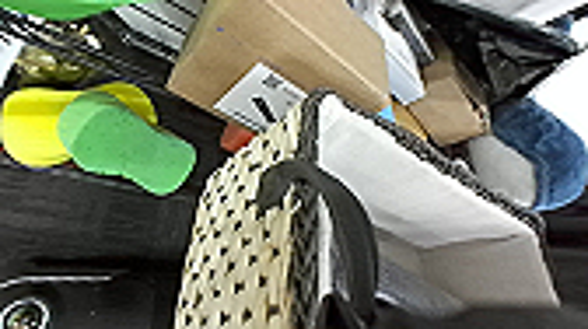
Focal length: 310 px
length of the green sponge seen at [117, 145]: 8.8 in
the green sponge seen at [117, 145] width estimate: 4.0 in
